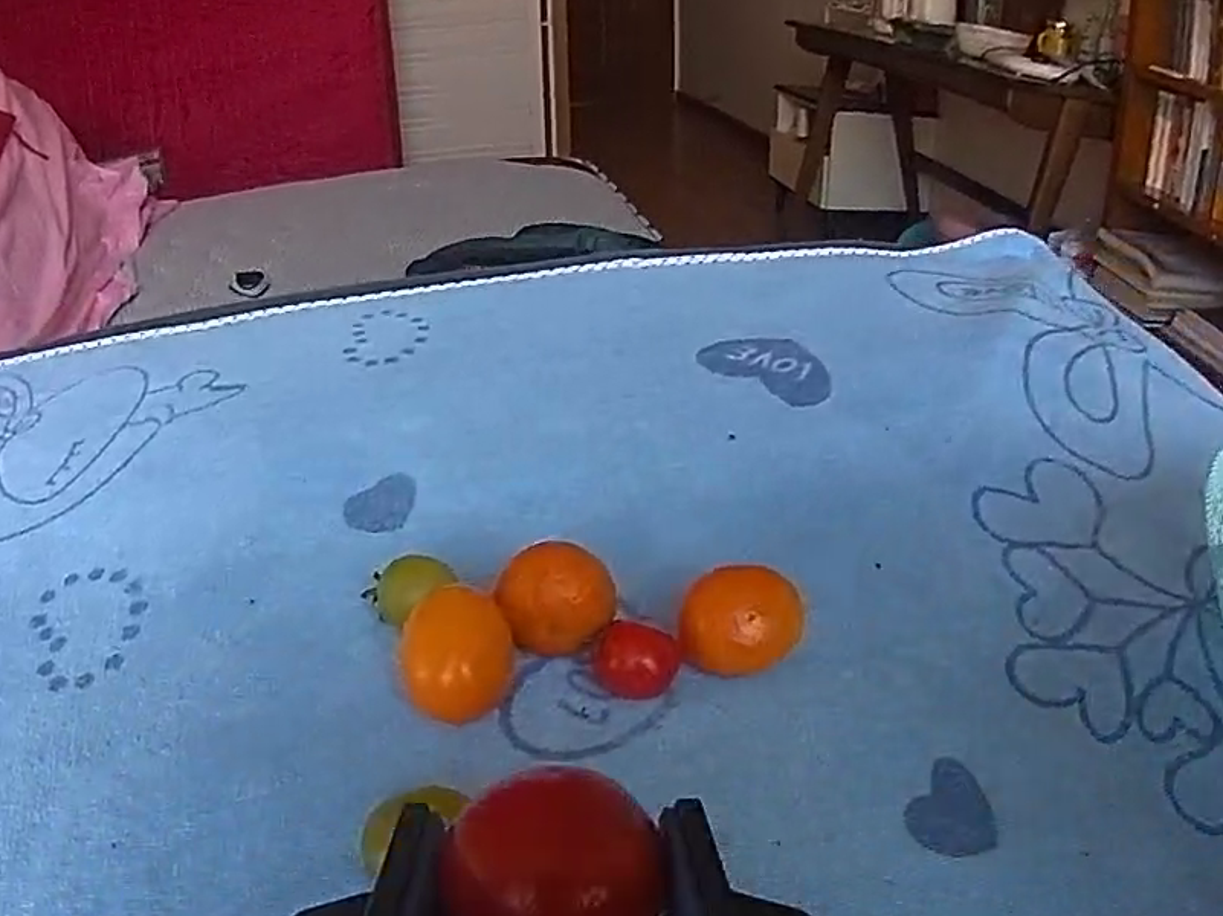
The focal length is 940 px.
> Would choosing the small red tomato at x=632, y=660 be an error if the request was for whichever of the small red tomato at x=632, y=660 and the green tomato at x=411, y=577 is further left in the image?
yes
> Which way would a fan aimed from the small red tomato at x=632, y=660 at the green tomato at x=411, y=577 push the air, left or right as seen by the camera?
left
